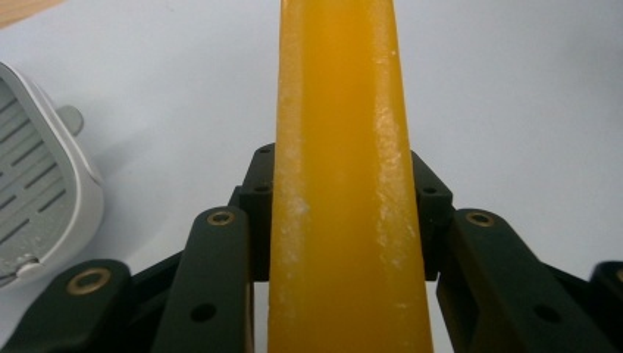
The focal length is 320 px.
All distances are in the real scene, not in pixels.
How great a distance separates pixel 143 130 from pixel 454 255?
223mm

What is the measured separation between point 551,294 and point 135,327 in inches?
3.01

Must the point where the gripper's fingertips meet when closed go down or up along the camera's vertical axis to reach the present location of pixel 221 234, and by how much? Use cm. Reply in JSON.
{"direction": "down", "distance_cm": 1.8}

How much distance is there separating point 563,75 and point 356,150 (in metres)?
0.29

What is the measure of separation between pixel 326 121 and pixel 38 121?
0.18 m

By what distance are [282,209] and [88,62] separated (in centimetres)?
25.1

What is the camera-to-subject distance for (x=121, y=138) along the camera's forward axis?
8.83 inches

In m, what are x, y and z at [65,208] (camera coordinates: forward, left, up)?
(0.166, 0.129, -0.016)

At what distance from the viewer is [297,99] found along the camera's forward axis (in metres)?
0.08

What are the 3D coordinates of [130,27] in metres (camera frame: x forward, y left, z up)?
(0.253, 0.145, 0.120)

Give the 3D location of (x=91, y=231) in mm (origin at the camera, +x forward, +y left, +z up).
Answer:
(176, 122, -30)

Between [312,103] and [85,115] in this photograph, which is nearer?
[312,103]

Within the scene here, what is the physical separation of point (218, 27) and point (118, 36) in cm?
7.8

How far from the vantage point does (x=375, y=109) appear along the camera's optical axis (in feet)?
0.27

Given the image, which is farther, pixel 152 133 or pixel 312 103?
pixel 152 133

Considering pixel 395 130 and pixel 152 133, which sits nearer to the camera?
pixel 395 130

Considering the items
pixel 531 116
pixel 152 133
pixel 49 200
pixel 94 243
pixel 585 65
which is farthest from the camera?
pixel 585 65

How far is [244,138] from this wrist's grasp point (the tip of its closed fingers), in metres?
0.14

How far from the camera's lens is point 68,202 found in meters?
0.17

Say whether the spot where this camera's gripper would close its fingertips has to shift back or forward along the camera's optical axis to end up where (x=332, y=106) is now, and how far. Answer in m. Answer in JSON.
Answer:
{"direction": "back", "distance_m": 0.027}

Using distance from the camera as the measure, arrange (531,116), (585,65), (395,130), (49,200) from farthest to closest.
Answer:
1. (585,65)
2. (531,116)
3. (49,200)
4. (395,130)

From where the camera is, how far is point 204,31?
25.8 centimetres

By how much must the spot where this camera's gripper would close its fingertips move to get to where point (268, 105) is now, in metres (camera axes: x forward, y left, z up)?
(0.134, 0.038, 0.050)

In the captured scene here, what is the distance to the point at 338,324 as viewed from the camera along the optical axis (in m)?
0.07

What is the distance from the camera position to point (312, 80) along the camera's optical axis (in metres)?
0.08

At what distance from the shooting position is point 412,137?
0.790 ft

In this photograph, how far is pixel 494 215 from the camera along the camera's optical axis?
0.257 feet
